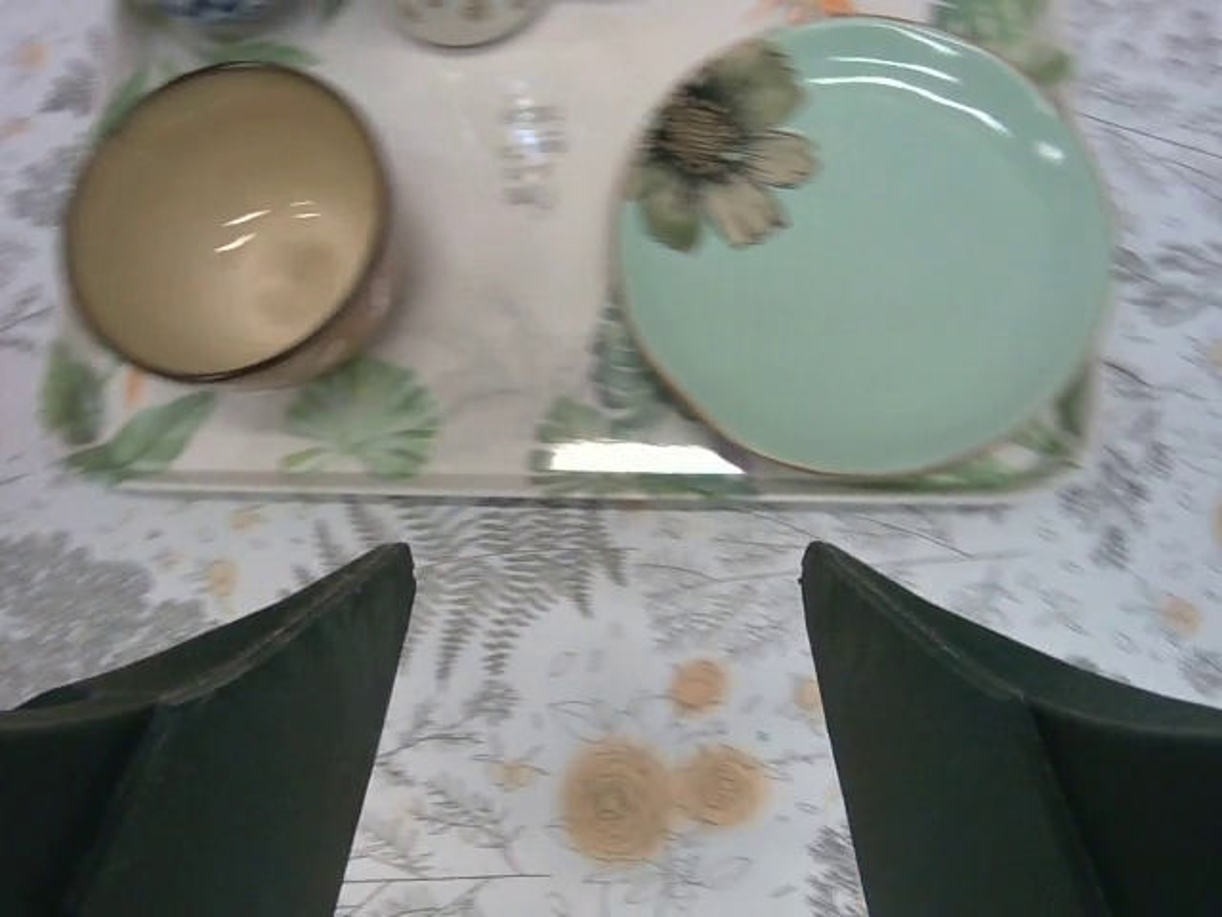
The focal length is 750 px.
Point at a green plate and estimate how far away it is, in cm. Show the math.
Pixel: (863, 234)
Endpoints: (619, 247), (1110, 247)
Size in pixels = 1110 − 619 = 491 px
True size ≈ 19.5 cm
Distance from the camera = focal length × true size ÷ size in pixels = 750 × 19.5 ÷ 491 = 29.8 cm
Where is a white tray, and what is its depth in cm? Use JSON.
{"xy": [545, 405], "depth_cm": 32.1}
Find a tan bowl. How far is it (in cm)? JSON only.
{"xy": [226, 224], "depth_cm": 32.5}
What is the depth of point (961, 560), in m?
0.301
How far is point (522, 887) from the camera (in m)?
0.291
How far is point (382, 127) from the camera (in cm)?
35.4
